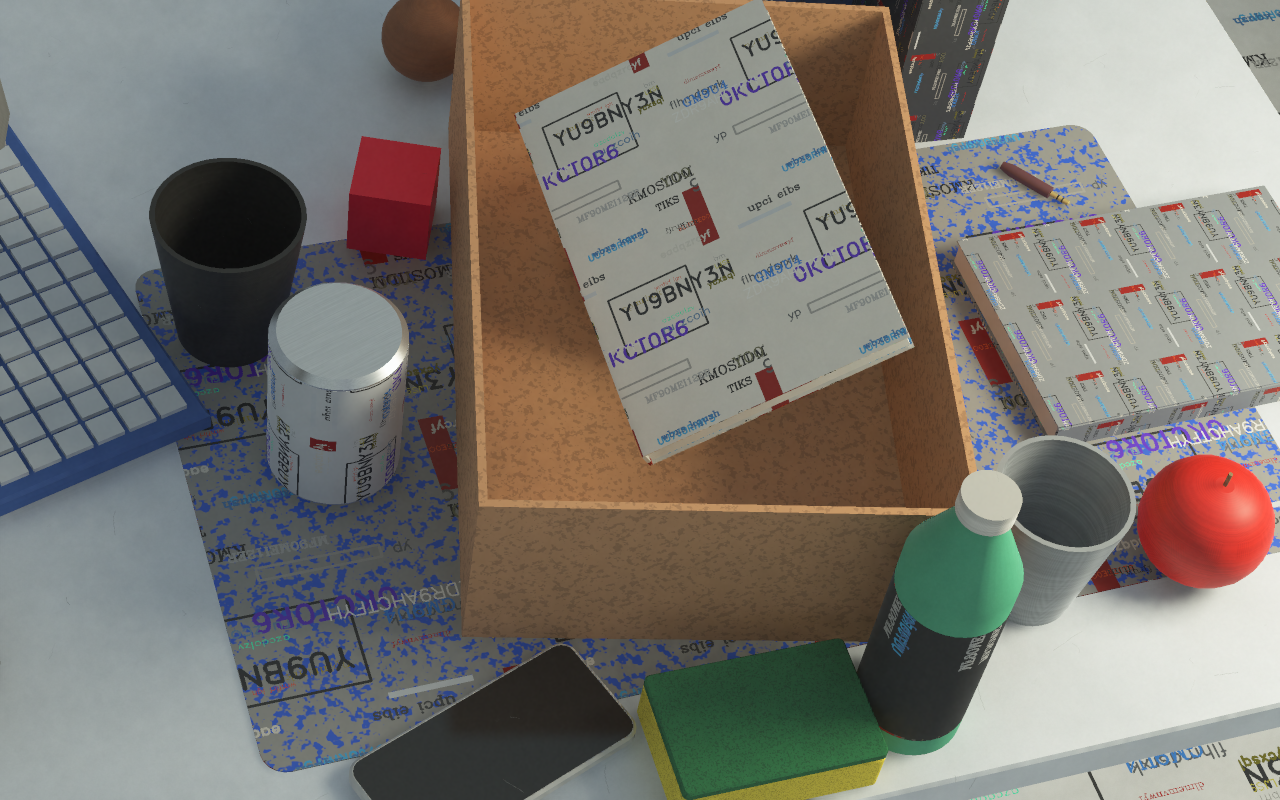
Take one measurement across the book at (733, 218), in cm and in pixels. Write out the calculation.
Physical span: about 15.4 cm
Endpoints: (578, 286), (838, 173)
Apparent span = sqrt((838 - 578)^2 + (286 - 173)^2) = 283 px
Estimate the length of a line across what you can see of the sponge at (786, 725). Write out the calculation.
Physical span: about 11.7 cm
Endpoints: (651, 752), (871, 709)
Apparent span = sqrt((871 - 651)^2 + (752 - 709)^2) = 224 px
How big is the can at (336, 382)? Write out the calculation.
Physical span: about 12.6 cm
Endpoints: (334, 504), (339, 282)
Apparent span = sqrt((339 - 334)^2 + (504 - 282)^2) = 222 px
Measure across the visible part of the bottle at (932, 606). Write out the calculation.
Physical span: about 6.0 cm
Endpoints: (887, 589), (1000, 633)
Apparent span = sqrt((1000 - 887)^2 + (633 - 589)^2) = 121 px
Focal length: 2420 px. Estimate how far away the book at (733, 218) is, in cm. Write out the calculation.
Distance = focal length * physical span / apparent span = 2420 * 15.4 / 283 = 131.7 cm
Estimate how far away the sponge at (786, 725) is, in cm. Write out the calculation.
Distance = focal length * physical span / apparent span = 2420 * 11.7 / 224 = 126.4 cm
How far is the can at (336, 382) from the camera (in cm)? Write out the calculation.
Distance = focal length * physical span / apparent span = 2420 * 12.6 / 222 = 137.4 cm
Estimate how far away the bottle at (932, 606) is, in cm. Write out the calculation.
Distance = focal length * physical span / apparent span = 2420 * 6.0 / 121 = 120.0 cm
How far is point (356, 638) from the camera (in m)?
1.288
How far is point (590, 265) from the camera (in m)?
1.326
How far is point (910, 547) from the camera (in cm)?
119.7
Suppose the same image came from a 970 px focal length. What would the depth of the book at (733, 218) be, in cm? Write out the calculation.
Distance = focal length * physical span / apparent span = 970 * 15.4 / 283 = 52.8 cm
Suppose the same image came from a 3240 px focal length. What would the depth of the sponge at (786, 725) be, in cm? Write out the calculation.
Distance = focal length * physical span / apparent span = 3240 * 11.7 / 224 = 169.2 cm
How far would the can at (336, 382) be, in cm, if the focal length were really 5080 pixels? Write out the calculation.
Distance = focal length * physical span / apparent span = 5080 * 12.6 / 222 = 288.3 cm
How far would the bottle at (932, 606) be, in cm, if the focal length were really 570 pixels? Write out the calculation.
Distance = focal length * physical span / apparent span = 570 * 6.0 / 121 = 28.3 cm
